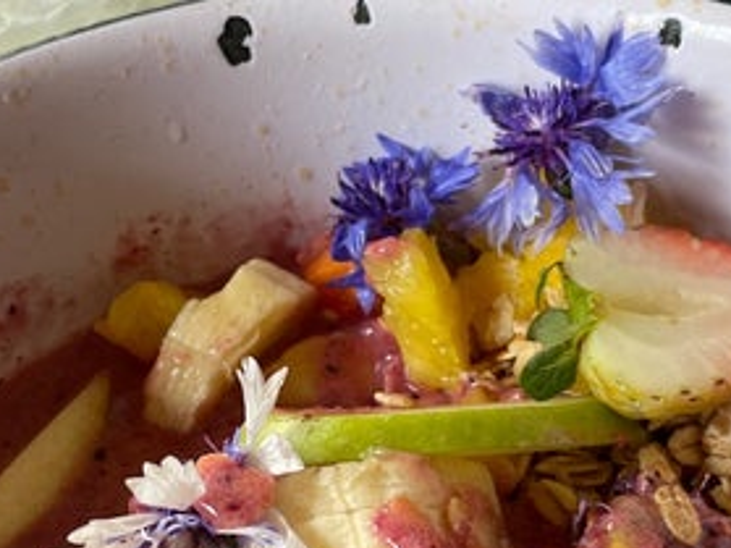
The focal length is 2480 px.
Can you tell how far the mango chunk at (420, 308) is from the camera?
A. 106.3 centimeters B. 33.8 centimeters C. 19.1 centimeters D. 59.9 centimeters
B
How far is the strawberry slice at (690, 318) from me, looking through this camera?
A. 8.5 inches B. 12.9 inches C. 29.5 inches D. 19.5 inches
B
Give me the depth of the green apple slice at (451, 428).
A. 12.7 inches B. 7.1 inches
A
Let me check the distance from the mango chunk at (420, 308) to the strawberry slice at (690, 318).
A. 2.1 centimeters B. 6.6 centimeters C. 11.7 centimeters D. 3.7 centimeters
D
